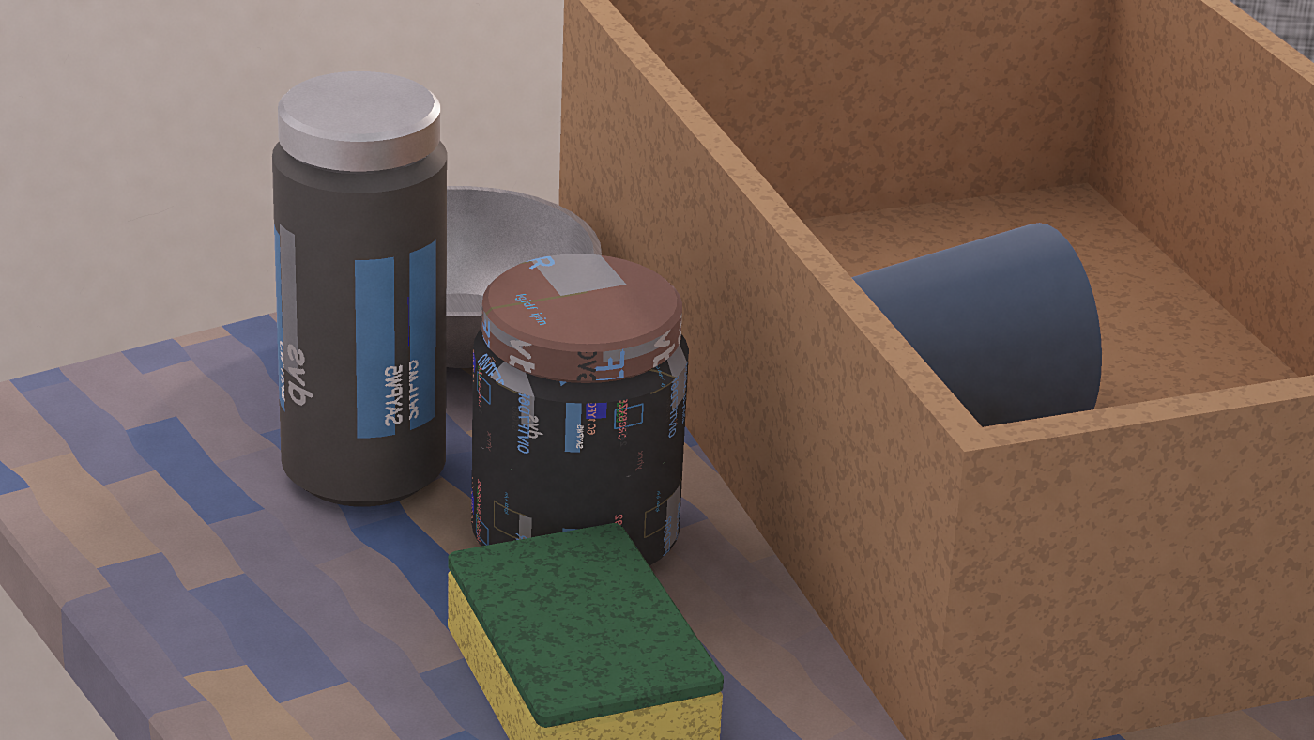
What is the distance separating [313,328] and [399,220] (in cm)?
5.3

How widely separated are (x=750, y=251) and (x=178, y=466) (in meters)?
0.23

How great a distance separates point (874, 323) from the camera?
2.975ft

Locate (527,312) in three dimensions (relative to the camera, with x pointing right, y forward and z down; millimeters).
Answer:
(-44, 951, -20)

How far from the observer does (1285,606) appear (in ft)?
3.02

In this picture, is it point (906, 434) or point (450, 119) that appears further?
point (450, 119)

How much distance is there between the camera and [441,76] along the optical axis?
1.58 meters

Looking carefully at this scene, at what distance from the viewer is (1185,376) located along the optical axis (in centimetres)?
112.3

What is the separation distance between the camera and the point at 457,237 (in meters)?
1.16

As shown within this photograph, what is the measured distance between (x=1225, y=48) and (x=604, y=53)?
254mm

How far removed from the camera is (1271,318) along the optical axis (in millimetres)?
1141

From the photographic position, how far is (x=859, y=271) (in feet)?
3.90

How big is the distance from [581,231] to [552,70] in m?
0.51

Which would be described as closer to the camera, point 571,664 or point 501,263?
point 571,664

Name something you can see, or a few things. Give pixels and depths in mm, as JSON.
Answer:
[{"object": "sponge", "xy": [580, 640], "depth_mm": 900}]

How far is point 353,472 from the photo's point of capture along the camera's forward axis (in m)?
1.01

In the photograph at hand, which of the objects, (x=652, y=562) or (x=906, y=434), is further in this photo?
(x=652, y=562)

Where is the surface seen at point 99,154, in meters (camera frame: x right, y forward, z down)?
(-0.294, 1.484, -0.114)
